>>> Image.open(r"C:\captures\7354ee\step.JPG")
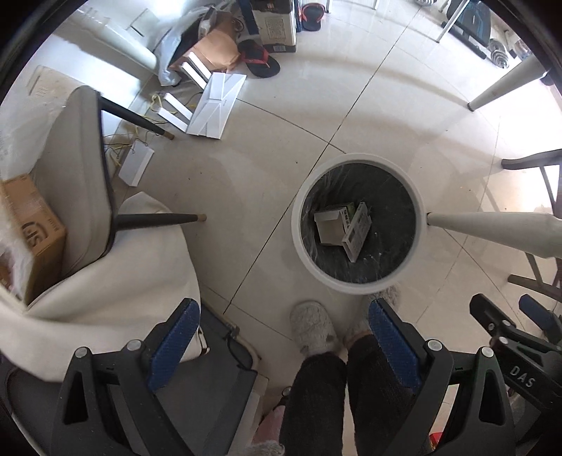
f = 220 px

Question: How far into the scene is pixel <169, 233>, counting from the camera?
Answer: Pixel <169, 233> lies at roughly 19.2 inches from the camera.

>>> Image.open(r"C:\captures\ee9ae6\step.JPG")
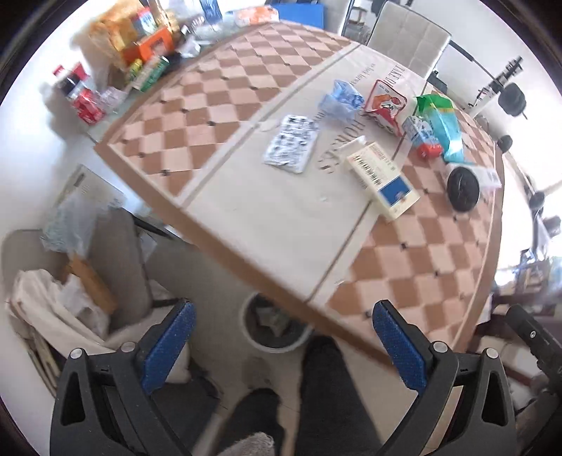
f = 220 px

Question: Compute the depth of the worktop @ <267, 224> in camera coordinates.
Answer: The depth at the worktop @ <267, 224> is 10.5 inches.

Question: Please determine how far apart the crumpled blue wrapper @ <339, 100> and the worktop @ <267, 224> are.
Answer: Straight-line distance, the crumpled blue wrapper @ <339, 100> to the worktop @ <267, 224>: 9.4 inches.

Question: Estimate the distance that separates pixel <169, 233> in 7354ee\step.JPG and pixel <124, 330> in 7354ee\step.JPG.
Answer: The real-world distance between pixel <169, 233> in 7354ee\step.JPG and pixel <124, 330> in 7354ee\step.JPG is approximately 10.6 inches.

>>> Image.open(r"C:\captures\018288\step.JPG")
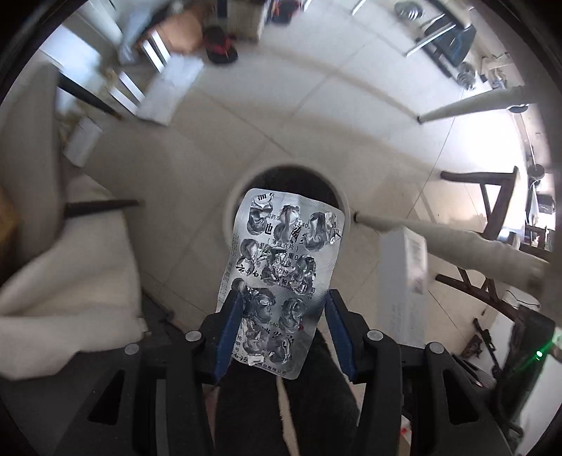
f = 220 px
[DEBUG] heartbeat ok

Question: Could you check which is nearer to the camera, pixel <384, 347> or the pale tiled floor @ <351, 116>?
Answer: Between pixel <384, 347> and the pale tiled floor @ <351, 116>, the one that comes first in depth is pixel <384, 347>.

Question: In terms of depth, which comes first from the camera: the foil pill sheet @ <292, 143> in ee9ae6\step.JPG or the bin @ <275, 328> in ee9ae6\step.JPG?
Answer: Of the two, the foil pill sheet @ <292, 143> in ee9ae6\step.JPG and the bin @ <275, 328> in ee9ae6\step.JPG, the one nearest the camera is the foil pill sheet.

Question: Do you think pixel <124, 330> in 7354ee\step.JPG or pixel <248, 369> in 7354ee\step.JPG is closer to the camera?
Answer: Of pixel <124, 330> in 7354ee\step.JPG and pixel <248, 369> in 7354ee\step.JPG, the camera is closer to pixel <124, 330> in 7354ee\step.JPG.

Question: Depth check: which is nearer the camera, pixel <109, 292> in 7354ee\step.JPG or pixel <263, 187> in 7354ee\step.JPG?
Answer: From the camera's viewpoint, the closer of pixel <109, 292> in 7354ee\step.JPG and pixel <263, 187> in 7354ee\step.JPG is pixel <109, 292> in 7354ee\step.JPG.

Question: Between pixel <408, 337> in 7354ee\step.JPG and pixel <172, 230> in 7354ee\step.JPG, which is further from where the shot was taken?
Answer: As for pixel <172, 230> in 7354ee\step.JPG and pixel <408, 337> in 7354ee\step.JPG, the farther away is pixel <172, 230> in 7354ee\step.JPG.

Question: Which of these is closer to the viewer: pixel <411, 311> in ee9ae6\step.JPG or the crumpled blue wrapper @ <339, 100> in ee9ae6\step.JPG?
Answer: Pixel <411, 311> in ee9ae6\step.JPG and the crumpled blue wrapper @ <339, 100> in ee9ae6\step.JPG differ in depth, and the closer of them is pixel <411, 311> in ee9ae6\step.JPG.

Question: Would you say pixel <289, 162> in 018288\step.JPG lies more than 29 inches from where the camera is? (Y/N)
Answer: N.

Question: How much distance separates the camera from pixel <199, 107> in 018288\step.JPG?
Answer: By my estimate, pixel <199, 107> in 018288\step.JPG is 22.0 inches from the camera.

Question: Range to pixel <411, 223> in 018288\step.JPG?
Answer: The depth at pixel <411, 223> in 018288\step.JPG is 18.1 inches.

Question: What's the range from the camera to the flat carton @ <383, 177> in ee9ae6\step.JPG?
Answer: The flat carton @ <383, 177> in ee9ae6\step.JPG is at a depth of 10.7 inches.

